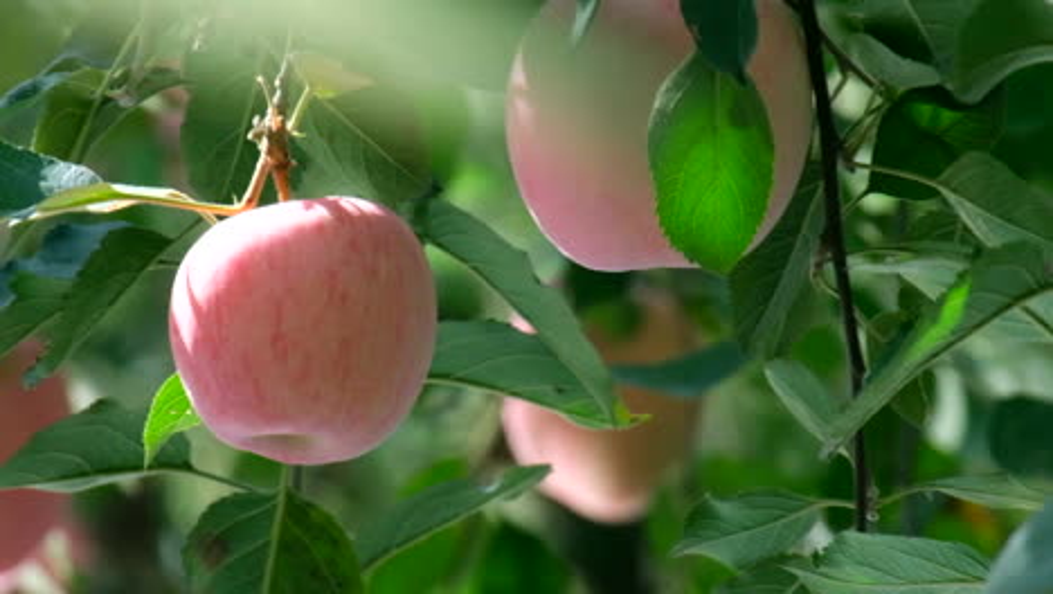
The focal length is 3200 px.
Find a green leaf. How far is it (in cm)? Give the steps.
Position in the image: (525, 300)
Endpoints: (433, 201), (628, 419)
Size in the image = √((628 - 433)² + (419 - 201)²) = 292 px
Actual size ≈ 8.6 cm
Depth = focal length · actual size / size in the image = 3200 · 8.6 / 292 = 94.2 cm
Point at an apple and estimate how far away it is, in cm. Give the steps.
Position in the image: (304, 327)
Endpoints: (208, 426), (406, 226)
Size in the image = √((406 - 208)² + (426 - 226)²) = 281 px
Actual size ≈ 7.9 cm
Depth = focal length · actual size / size in the image = 3200 · 7.9 / 281 = 90.0 cm
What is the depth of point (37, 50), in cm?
113.2
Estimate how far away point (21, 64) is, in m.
1.130
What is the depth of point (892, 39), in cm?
95.0
